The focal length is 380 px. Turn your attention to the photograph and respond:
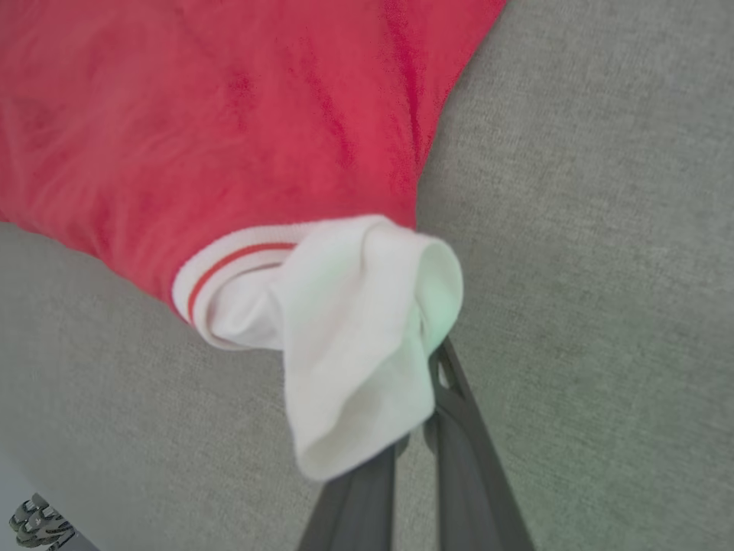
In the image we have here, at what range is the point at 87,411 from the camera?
22.4 centimetres

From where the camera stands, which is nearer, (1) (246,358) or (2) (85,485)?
(1) (246,358)

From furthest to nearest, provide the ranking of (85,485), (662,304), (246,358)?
(85,485) > (246,358) > (662,304)

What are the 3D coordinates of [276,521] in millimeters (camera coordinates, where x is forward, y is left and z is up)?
(175, 40, -111)

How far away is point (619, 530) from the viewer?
12.2cm

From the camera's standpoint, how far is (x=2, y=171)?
212 millimetres

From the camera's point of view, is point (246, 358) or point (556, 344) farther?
point (246, 358)

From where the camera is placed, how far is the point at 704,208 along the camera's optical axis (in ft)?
0.392

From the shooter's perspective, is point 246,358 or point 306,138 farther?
point 246,358

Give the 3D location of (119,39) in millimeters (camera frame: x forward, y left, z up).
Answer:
(199, 124, 119)

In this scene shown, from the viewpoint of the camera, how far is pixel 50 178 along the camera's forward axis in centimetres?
19.2

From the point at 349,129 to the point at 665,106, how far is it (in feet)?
0.387

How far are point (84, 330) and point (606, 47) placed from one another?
0.288 metres

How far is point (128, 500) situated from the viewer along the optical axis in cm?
21.3

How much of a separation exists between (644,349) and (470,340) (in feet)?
0.197

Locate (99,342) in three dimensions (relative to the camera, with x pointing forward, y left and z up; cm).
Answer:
(21.8, 14.4, -3.6)

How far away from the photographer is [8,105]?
21.7cm

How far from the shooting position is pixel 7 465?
0.877 ft

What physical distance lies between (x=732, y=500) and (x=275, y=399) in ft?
0.572

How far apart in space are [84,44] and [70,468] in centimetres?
23.6

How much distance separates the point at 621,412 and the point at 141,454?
0.226 meters

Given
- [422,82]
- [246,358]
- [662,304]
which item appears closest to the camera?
[662,304]

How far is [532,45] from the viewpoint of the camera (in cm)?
14.5
